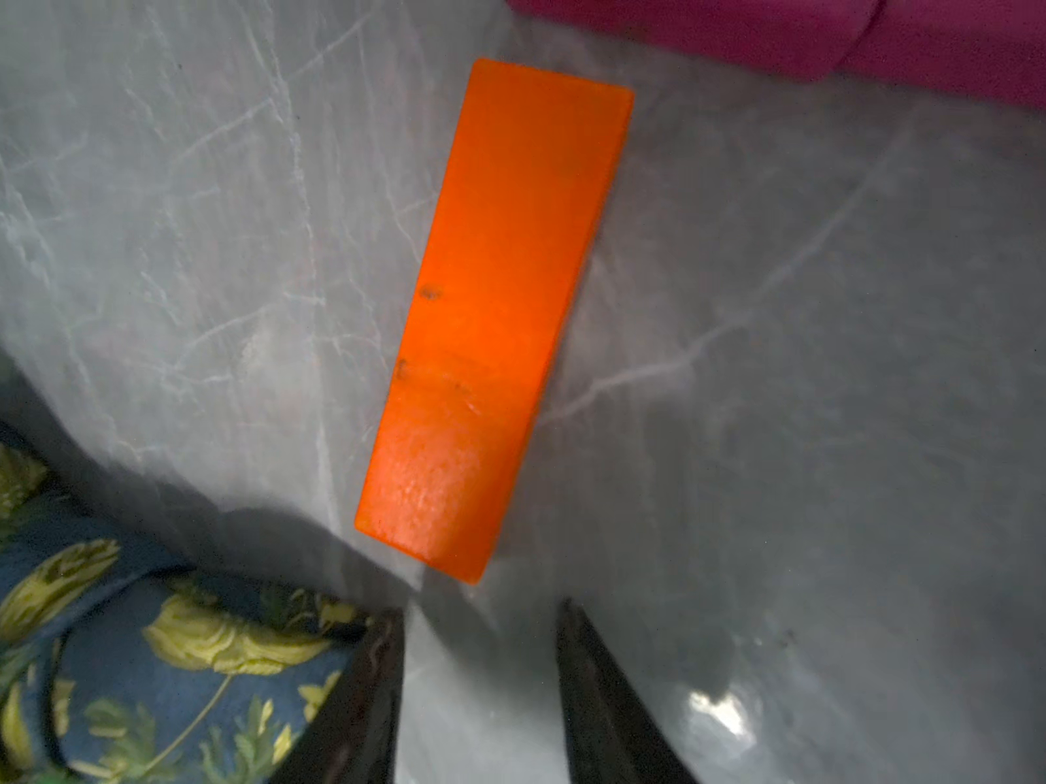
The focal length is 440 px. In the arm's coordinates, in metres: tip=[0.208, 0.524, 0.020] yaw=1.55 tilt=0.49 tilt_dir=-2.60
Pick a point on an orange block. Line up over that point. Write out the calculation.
Orange block: pixel (541, 126)
Where the gripper would land: (473, 617)
Gap right in the image ≈ 0.016 m
Gap up in the image ≈ 0.092 m
Image right, in the arm's axes = (cos(yaw), sin(yaw)) = (cos(1.55), sin(1.55)) = (0.021, 1.000)
Image up, in the arm's axes = (-sin(yaw), cos(yaw)) = (-1.000, 0.021)
Move = gap right · image right + gap up · image up = 0.016 · (0.021, 1.000) + 0.092 · (-1.000, 0.021) = (-0.092, 0.018) m
New position = tip + move = (0.208, 0.524) + (-0.092, 0.018) = (0.116, 0.542) m
Length of the move = √((-0.092)² + 0.018²) = 0.094 m
Already lined up (within 0.02 m)? 0.094 ≥ 0.02, so no
